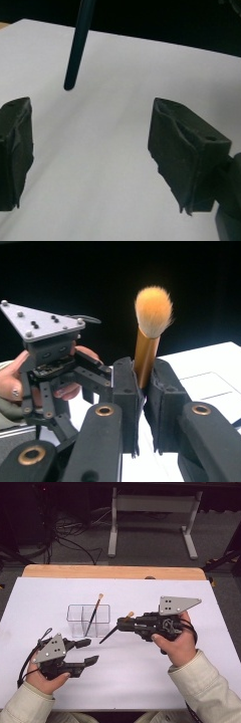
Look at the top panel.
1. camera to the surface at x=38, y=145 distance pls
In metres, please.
~0.260 metres
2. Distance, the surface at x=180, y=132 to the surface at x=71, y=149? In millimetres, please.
~188 millimetres
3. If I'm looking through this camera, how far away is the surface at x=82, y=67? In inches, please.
~16.6 inches
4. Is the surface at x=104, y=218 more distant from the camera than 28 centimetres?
No
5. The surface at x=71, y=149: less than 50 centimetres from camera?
Yes
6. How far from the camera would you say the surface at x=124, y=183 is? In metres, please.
~0.236 metres
